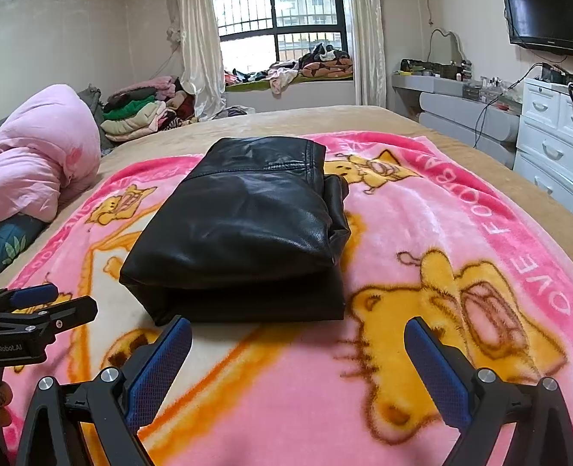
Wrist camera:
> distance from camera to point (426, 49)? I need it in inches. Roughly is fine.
84 in
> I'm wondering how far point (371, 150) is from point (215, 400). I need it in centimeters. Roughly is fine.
61 cm
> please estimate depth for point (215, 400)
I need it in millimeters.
164 mm
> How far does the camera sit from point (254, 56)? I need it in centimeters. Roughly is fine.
288 cm
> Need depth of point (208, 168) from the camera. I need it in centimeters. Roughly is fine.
34 cm
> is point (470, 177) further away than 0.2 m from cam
yes
